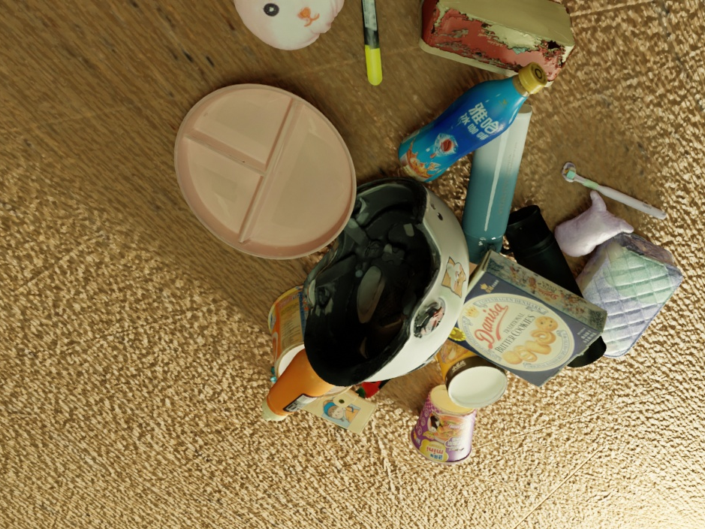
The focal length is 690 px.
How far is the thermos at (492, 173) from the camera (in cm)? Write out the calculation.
Opposite edges: (526, 103), (493, 250)
Physical size parallel to the image plane ≈ 19.8 cm
Size in the image = √((526 - 493)² + (250 - 103)²) = 151 px
Distance from the camera = focal length × physical size / size in the image = 690 × 19.8 / 151 = 90.5 cm
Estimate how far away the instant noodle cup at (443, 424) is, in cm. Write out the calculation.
Opposite edges: (445, 385), (416, 449)
Physical size parallel to the image plane ≈ 11.8 cm
Size in the image = √((445 - 416)² + (449 - 385)²) = 70 px
Distance from the camera = focal length × physical size / size in the image = 690 × 11.8 / 70 = 116.3 cm
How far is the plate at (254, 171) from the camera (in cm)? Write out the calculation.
Opposite edges: (175, 171), (355, 171)
Physical size parallel to the image plane ≈ 22.4 cm
Size in the image = 355 - 175 = 180 px
Distance from the camera = focal length × physical size / size in the image = 690 × 22.4 / 180 = 85.9 cm
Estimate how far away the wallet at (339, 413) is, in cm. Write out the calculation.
Opposite edges: (307, 405), (363, 430)
Physical size parallel to the image plane ≈ 10.2 cm
Size in the image = √((363 - 307)² + (430 - 405)²) = 61 px
Distance from the camera = focal length × physical size / size in the image = 690 × 10.2 / 61 = 115.4 cm
